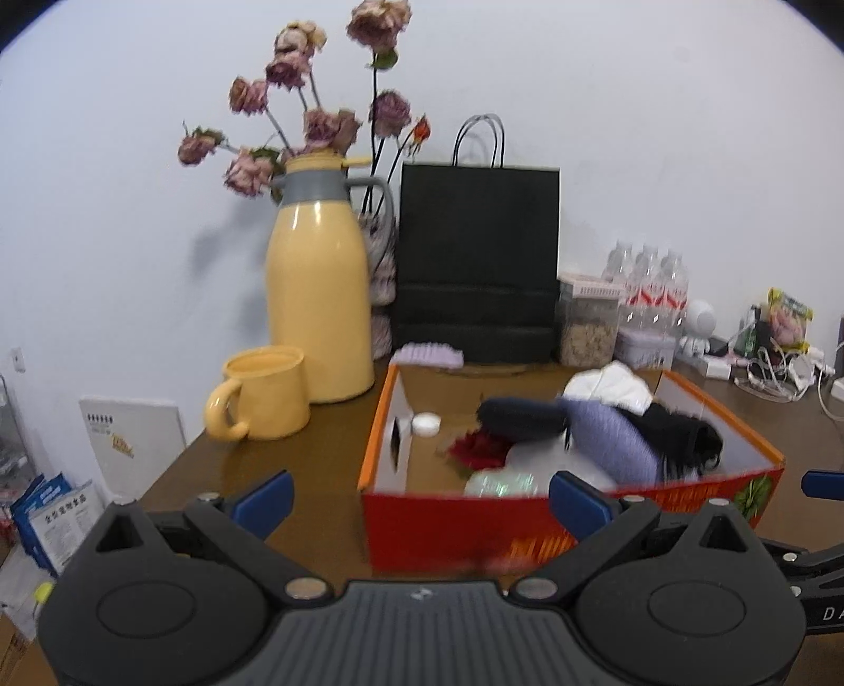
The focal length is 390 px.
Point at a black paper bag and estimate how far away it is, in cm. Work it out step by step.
Pixel: (478, 264)
Endpoints: (395, 261), (557, 269)
Span in pixels = sqrt((557 - 395)^2 + (269 - 261)^2) = 162 px
Real span: about 25.8 cm
Distance from the camera = focal length * real span / span in pixels = 390 * 25.8 / 162 = 62.1 cm
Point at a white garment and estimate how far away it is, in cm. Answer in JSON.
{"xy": [607, 388], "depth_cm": 34.8}
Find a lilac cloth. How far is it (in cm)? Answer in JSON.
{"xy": [615, 446], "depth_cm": 26.5}
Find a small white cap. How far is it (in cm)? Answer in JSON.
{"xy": [426, 424], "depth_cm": 42.1}
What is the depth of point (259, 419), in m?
0.392
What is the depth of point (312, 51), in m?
0.410
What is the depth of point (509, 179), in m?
0.544
